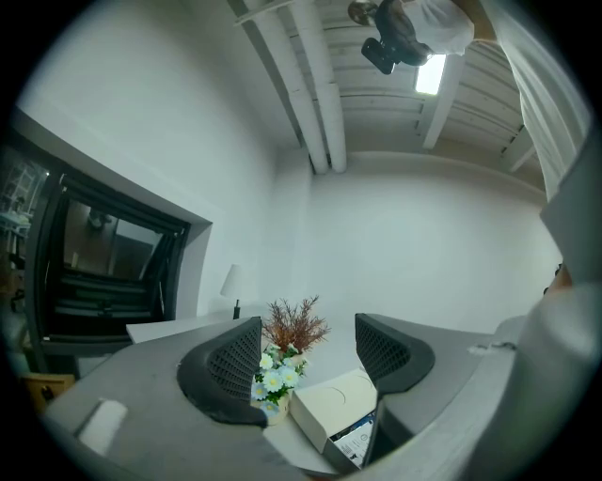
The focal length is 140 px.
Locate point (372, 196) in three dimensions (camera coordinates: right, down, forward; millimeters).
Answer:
(739, -472, 1368)

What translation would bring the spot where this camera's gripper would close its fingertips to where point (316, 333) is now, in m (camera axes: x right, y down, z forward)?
(0.040, 0.267, 0.334)

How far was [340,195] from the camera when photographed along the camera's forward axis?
57.91 inches

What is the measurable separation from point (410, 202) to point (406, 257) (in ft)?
1.924

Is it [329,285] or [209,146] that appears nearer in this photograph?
[209,146]

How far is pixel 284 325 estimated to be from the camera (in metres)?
0.408

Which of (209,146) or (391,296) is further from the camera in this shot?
(391,296)

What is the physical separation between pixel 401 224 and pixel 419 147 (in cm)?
104.2

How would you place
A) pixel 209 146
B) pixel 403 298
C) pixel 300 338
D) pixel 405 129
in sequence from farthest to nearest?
1. pixel 405 129
2. pixel 403 298
3. pixel 209 146
4. pixel 300 338

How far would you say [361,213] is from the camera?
1.362 meters

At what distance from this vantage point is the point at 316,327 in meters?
0.426

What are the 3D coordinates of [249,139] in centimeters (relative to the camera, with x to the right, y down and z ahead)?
(-47.2, -91.4, 106.4)

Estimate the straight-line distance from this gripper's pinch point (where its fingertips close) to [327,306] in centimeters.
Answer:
128.3

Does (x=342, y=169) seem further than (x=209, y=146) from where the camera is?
Yes

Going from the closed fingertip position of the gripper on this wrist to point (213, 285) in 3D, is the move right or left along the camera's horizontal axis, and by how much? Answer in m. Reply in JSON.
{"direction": "left", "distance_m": 0.590}

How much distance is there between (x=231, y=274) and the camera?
0.674 meters

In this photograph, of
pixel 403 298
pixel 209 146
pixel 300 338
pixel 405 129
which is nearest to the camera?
pixel 300 338

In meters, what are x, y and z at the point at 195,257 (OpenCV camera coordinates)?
(-0.701, 0.107, 0.794)

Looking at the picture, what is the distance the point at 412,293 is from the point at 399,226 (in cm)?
64.4

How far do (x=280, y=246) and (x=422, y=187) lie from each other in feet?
5.402

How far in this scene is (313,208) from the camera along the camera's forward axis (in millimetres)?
1525

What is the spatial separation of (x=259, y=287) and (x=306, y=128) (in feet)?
4.956

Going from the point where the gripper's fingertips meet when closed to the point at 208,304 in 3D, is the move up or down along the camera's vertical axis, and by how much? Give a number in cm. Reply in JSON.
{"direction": "down", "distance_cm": 35.3}

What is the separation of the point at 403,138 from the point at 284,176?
5.054 ft

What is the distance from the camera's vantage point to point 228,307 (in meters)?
0.916

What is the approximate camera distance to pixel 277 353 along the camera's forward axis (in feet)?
0.919

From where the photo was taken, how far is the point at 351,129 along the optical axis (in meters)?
1.446
